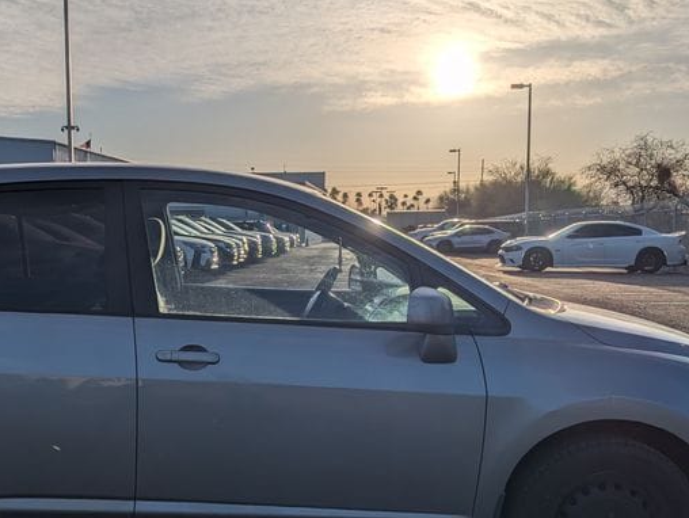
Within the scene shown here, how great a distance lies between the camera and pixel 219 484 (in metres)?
3.48

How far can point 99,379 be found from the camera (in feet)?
11.1

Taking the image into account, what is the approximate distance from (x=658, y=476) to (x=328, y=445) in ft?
4.19

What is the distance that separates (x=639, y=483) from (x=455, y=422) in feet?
2.54

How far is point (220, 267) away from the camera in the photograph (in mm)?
3846

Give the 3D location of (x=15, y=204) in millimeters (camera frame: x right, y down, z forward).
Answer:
(-1314, -224, 3630)

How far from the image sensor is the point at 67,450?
3390 mm

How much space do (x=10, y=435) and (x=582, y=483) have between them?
2203mm

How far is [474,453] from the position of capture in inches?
142

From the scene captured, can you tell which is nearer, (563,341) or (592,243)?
(563,341)

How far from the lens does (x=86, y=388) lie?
3388 mm

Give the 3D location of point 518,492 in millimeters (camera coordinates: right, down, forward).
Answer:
(665, 906, 3681)

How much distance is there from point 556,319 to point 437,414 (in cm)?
65

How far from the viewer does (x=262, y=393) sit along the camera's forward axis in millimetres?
3457

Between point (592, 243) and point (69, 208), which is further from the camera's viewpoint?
point (592, 243)

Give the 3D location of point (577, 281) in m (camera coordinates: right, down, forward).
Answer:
(5.84, 0.61, 24.90)

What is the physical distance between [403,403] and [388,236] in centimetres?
68

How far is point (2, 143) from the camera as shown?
55.5 metres

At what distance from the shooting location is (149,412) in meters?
3.41

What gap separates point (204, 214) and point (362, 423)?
42.5 inches
